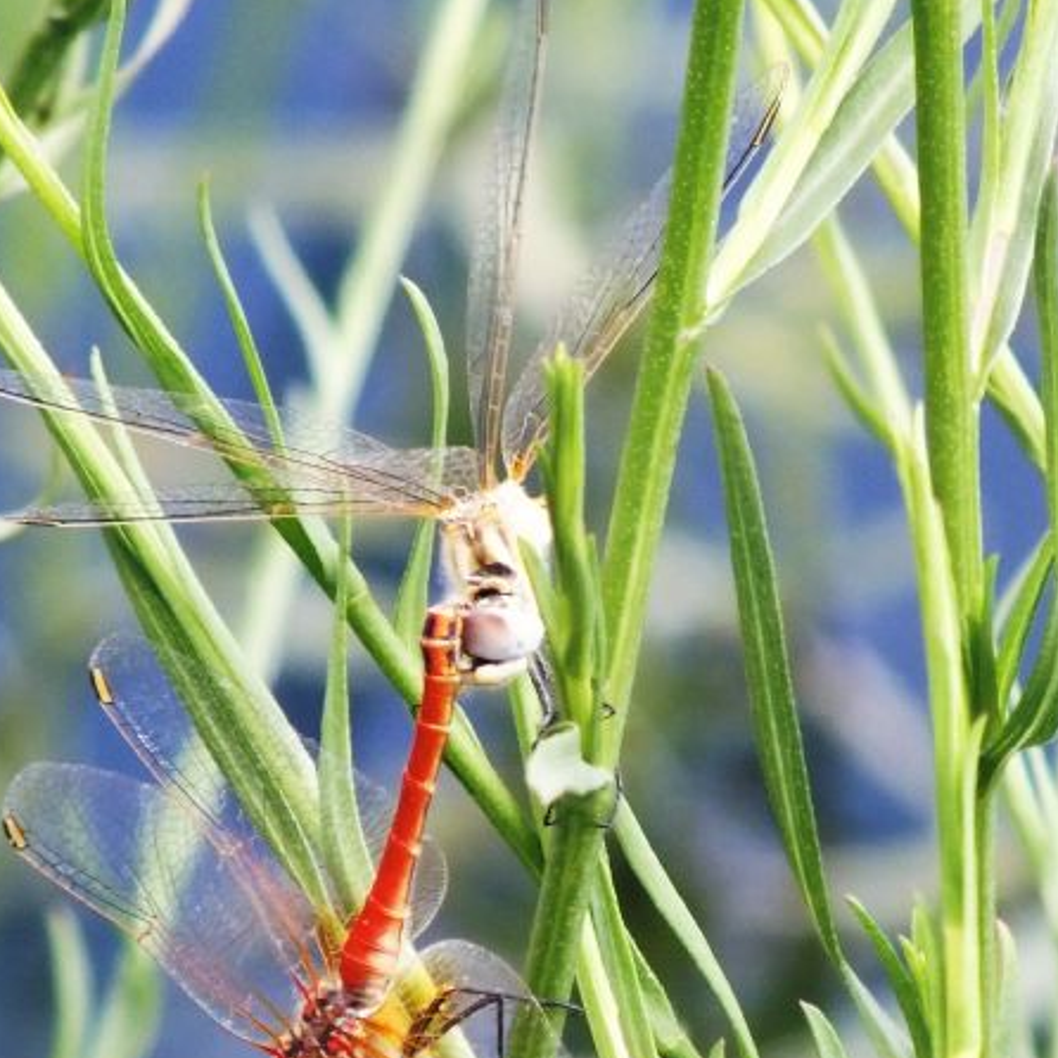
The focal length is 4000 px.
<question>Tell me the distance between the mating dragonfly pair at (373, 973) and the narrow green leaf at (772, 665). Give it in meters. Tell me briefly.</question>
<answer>Close to 0.040 m.</answer>
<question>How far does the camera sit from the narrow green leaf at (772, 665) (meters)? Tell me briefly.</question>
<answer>Looks like 0.177 m.</answer>
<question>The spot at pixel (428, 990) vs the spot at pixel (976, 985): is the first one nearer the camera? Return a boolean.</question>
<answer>false</answer>
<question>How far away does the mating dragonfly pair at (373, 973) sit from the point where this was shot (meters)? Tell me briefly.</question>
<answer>0.209 m.</answer>
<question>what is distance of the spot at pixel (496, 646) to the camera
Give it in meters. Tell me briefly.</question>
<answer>Close to 0.193 m.</answer>
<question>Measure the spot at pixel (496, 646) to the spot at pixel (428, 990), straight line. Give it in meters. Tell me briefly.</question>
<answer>approx 0.023 m</answer>
